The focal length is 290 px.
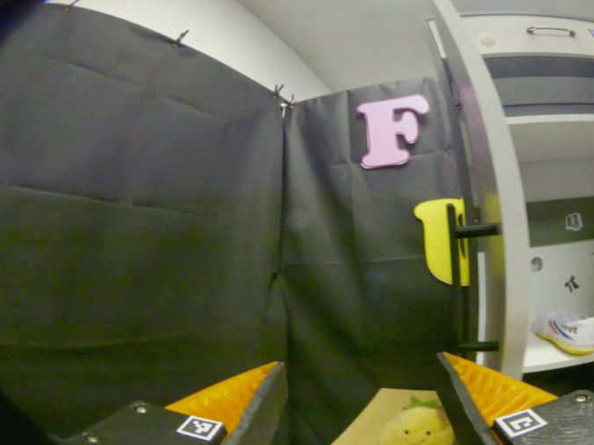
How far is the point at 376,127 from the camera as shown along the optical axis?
1118 millimetres

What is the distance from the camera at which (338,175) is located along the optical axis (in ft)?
3.808

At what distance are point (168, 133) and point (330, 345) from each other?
3.460 feet

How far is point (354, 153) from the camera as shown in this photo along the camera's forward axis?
114.6cm

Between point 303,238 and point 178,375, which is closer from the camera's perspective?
point 178,375

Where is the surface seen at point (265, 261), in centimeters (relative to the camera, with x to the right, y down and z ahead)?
(-12.4, 17.0, 107.2)

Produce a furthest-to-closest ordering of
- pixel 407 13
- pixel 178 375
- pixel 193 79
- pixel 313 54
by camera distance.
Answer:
pixel 313 54 > pixel 407 13 > pixel 193 79 > pixel 178 375

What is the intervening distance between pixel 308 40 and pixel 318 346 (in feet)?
9.413

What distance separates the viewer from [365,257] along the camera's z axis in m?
1.041

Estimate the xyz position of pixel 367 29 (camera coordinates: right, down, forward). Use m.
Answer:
(0.527, -2.046, 1.990)

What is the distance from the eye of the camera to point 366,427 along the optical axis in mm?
654

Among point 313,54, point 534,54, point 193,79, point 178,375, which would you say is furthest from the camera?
point 313,54

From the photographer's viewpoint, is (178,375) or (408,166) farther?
(408,166)

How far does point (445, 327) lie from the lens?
843 millimetres

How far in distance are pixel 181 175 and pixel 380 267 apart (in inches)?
30.98

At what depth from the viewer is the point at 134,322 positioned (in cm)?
61.3

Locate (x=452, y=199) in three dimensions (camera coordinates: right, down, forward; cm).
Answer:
(56.0, -9.5, 91.3)

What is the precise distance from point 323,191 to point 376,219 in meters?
0.272

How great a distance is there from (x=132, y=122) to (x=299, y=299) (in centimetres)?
95.5

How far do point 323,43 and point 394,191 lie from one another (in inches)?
89.66

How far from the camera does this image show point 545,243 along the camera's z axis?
0.499 m

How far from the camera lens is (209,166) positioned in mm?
945

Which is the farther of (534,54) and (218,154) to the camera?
(218,154)
